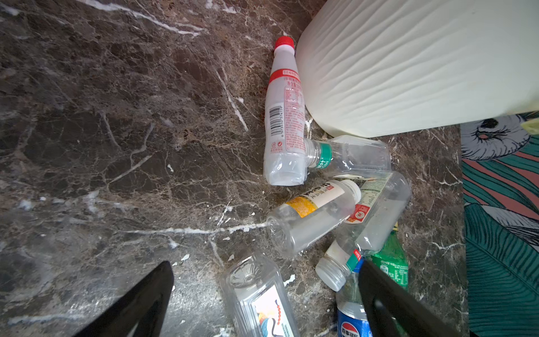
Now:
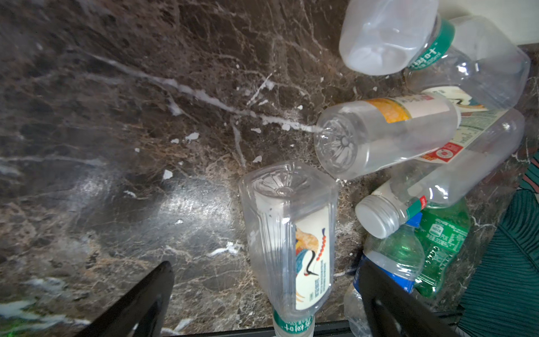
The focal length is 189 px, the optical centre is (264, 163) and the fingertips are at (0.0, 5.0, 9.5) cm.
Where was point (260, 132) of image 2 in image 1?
[229, 239]
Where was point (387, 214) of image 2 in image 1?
[333, 271]
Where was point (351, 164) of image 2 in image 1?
[288, 248]
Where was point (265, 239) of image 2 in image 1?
[240, 319]
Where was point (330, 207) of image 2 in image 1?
[276, 283]
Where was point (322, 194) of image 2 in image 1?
[269, 276]
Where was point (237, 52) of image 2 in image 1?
[206, 198]
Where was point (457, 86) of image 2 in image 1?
[348, 174]
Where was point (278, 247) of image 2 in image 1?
[247, 322]
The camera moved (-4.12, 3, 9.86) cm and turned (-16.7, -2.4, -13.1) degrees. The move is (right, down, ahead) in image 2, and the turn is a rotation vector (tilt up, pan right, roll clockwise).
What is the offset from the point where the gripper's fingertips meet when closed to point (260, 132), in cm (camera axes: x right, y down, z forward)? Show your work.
Same point in image 1: (229, 239)
Lens distortion: small, but non-square pixels can throw off triangulation
Depth ≈ 15.5 cm
Right of the camera ≈ -0.4 cm
Down from the camera ≈ -2.4 cm
From the fingertips = (right, down, depth) - fingertips = (-0.4, -2.4, 15.5) - (0.0, 5.0, 9.5) = (-0.4, -7.4, 6.0) cm
Is that point where the fingertips would close? no
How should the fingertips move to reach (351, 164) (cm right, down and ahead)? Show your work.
Same point in image 1: (288, 248)
Lens distortion: small
With the camera's turn undone = (288, 248) rotated by (16.7, 2.4, 13.1) degrees = (281, 192)
Shift in x = 281 - 351 = -70 px
Pixels from centre = 281 - 264 = 17 px
Depth = (focal length * move right - pixels from centre * move ahead) / shift = (189 * (-4.12) - 17 * 9.86) / (-70) = (-778.68 - 167.62) / (-70) = -946.3 / (-70) = 13.5 cm
Right of the camera = (x - centre x) * depth / focal length = (351 - 264) * 13.5 / 189 = 6.2 cm
Down from the camera = (y - centre y) * depth / focal length = (164 - 163) * 13.5 / 189 = 0.1 cm
From the fingertips = (right, down, depth) - fingertips = (6.2, 0.1, 13.5) - (0.0, 5.0, 9.5) = (6.2, -4.9, 4.0) cm
Is that point where the fingertips would close? no
